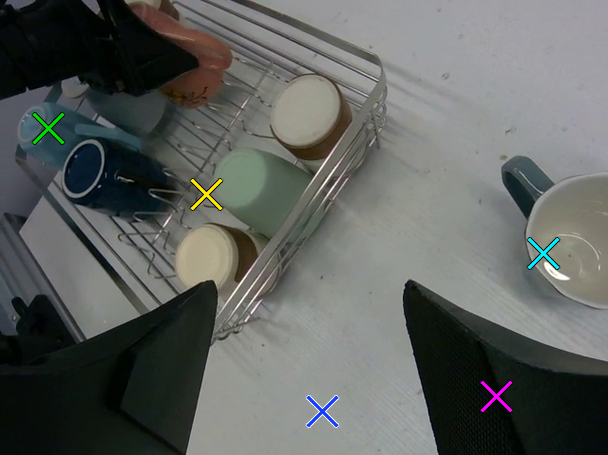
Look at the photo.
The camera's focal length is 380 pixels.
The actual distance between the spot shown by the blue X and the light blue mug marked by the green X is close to 43 cm.
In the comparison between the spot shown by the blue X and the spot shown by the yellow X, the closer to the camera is the spot shown by the blue X.
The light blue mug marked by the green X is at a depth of 42 cm.
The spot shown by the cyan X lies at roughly 32 cm from the camera.
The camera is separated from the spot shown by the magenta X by 7 cm.
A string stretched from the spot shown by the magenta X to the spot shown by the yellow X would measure 45 cm.
